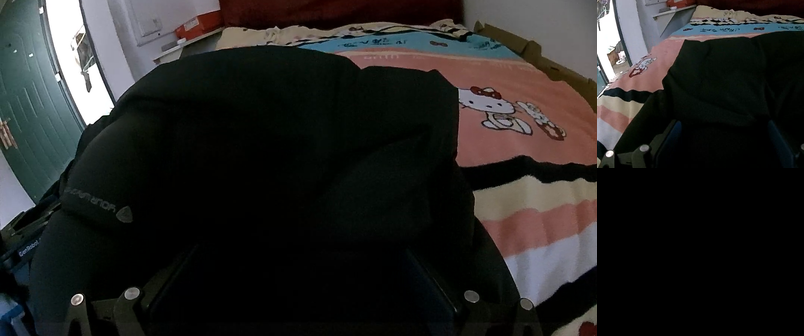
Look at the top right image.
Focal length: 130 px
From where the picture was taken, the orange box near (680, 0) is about 111.9 cm away.
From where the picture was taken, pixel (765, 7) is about 104.6 cm away.
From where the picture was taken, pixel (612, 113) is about 26.5 cm away.
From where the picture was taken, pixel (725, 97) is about 13.4 cm away.
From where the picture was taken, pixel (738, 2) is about 109.9 cm away.
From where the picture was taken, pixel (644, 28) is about 100.3 cm away.
